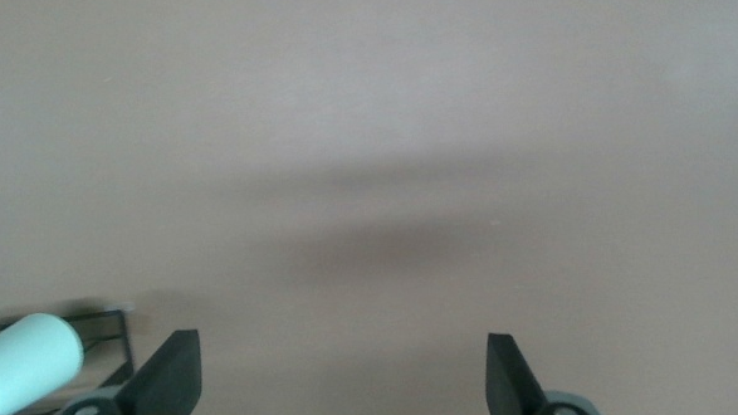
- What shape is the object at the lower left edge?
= Roughly cylindrical, with a rounded end
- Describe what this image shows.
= A gripper's two dark fingers are open above a mostly bare greyish-beige surface, with a pale blue-green rounded object and a black frame at the lower left.
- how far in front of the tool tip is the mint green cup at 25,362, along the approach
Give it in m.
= 0.241
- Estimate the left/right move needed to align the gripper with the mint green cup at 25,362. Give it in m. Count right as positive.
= -0.294
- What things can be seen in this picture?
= Two dark gripper fingers, a pale blue-green rounded object, a black rack-like frame and a plain surface
